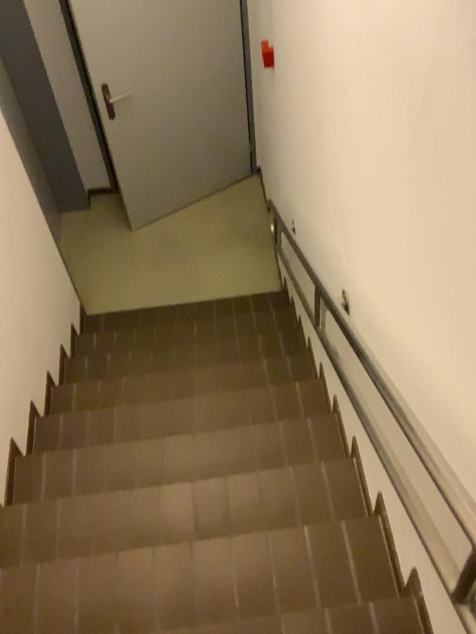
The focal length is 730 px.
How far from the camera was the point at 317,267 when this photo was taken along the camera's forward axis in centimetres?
276

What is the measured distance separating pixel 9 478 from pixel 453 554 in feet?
5.62

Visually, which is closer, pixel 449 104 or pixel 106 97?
pixel 449 104

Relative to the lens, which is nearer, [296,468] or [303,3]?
[303,3]

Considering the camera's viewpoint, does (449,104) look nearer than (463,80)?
No

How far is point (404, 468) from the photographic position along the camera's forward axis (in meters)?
1.63

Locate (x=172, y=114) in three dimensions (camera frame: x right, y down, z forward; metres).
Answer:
(-0.39, -1.19, 4.34)

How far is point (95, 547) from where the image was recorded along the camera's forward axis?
2.18 metres

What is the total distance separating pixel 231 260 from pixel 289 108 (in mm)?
1672

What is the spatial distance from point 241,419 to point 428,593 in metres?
1.42

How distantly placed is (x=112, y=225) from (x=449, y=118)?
3.91 meters

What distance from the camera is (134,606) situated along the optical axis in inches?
75.8

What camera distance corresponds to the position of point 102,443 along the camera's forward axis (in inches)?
111

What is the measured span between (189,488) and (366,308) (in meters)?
0.91

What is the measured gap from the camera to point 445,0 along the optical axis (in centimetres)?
102

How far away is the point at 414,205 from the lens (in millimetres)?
1330

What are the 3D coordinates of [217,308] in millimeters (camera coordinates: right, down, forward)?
(-116, -45, 4110)

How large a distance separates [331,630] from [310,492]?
1.91 ft

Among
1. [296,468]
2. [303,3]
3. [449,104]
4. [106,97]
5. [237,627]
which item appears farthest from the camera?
[106,97]

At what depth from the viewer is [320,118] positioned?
2.21m

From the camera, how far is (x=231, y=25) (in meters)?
4.16

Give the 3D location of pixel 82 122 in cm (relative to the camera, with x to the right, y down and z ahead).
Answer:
(-93, -116, 441)

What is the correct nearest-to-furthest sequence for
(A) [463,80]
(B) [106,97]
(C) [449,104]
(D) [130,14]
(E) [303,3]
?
(A) [463,80] → (C) [449,104] → (E) [303,3] → (D) [130,14] → (B) [106,97]
